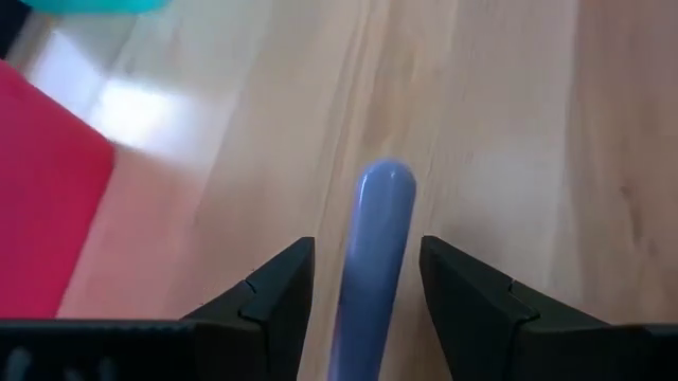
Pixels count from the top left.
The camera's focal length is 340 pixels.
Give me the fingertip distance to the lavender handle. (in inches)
1.0 in
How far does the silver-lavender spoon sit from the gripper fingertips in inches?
0.6 in
